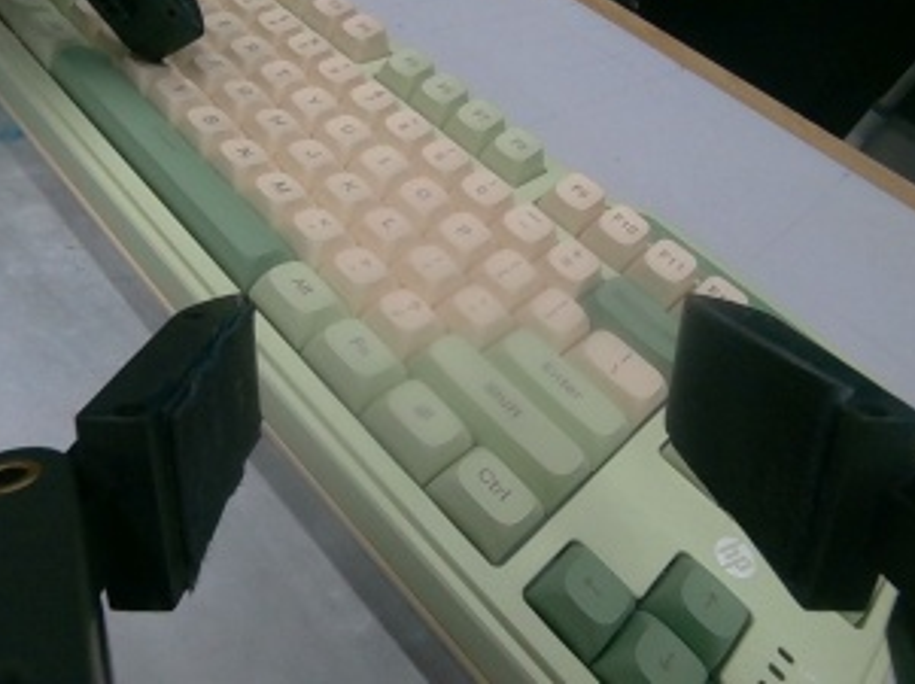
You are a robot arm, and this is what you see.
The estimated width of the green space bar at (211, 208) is 1.8 centimeters.
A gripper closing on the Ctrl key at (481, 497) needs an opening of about 2.2 centimeters.
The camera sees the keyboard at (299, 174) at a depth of 20.8 centimeters.
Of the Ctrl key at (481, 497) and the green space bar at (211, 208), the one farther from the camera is the green space bar.
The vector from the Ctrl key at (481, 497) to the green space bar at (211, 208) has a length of 10.9 centimeters.
